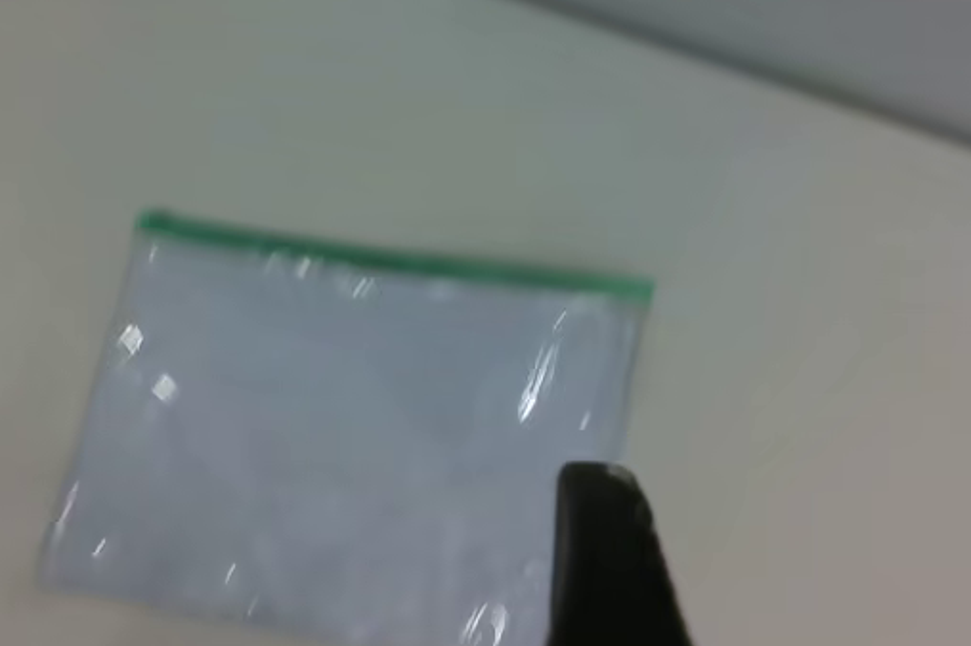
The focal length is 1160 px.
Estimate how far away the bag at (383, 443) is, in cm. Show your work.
Real span ≈ 27.6 cm
Edges: (93, 385), (556, 478)
Span in the image = √((556 - 93)² + (478 - 385)²) = 472 px
Distance = focal length × real span / span in the image = 1160 × 27.6 / 472 = 67.8 cm
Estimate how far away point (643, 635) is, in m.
0.091
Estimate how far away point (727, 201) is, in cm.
69.6
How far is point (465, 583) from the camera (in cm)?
63.0
